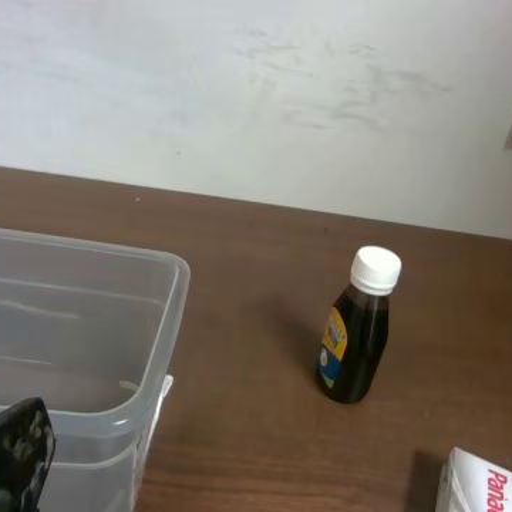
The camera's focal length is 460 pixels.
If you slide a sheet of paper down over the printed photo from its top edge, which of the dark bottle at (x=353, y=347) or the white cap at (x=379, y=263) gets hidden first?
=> The white cap.
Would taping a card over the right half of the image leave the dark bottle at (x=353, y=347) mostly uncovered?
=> No.
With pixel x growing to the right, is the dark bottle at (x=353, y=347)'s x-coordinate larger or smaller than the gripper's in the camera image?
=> Larger.
